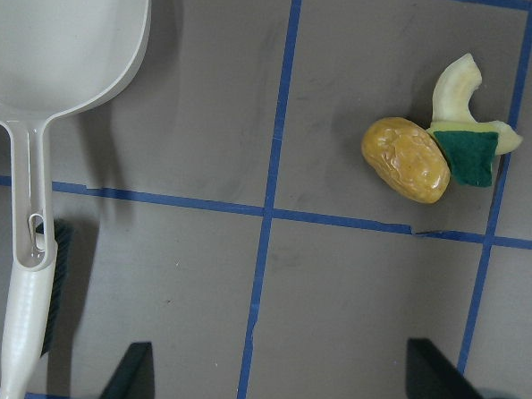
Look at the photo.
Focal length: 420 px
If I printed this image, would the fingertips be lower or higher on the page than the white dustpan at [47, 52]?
lower
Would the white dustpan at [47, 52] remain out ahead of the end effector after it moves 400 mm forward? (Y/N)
N
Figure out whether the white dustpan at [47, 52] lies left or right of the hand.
left
